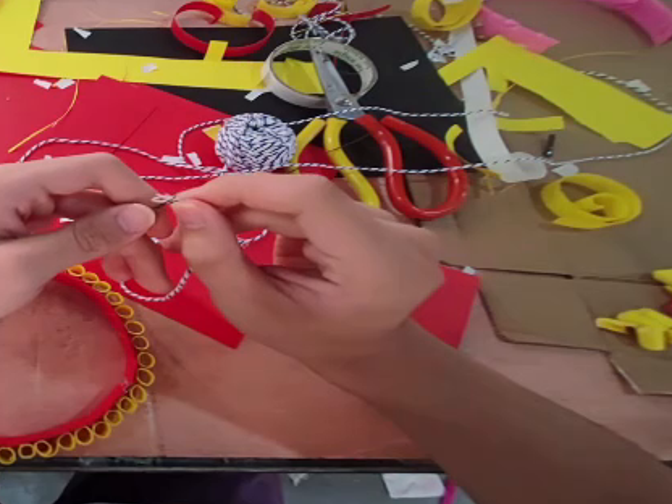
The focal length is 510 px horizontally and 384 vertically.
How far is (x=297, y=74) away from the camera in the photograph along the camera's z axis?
0.460m

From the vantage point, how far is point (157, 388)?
0.974 feet

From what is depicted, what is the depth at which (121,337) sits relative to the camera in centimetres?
29.0

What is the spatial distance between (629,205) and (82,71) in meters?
0.392

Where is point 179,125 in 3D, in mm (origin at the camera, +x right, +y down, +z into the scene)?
(-96, -123, 386)

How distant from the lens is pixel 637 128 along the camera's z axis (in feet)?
1.874

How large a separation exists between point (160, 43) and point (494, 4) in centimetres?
36.0

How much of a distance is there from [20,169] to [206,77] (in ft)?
0.977

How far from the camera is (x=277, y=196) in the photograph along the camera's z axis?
0.189 metres

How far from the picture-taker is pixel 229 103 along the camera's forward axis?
42.2 centimetres

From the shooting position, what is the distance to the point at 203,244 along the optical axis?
19.4 centimetres

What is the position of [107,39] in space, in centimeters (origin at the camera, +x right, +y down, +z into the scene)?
(-16.3, -24.2, 40.1)

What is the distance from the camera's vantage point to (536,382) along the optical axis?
42.0cm

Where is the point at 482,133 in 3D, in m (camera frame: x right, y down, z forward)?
(0.096, -0.115, 0.467)

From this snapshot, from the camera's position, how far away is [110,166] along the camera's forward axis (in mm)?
183
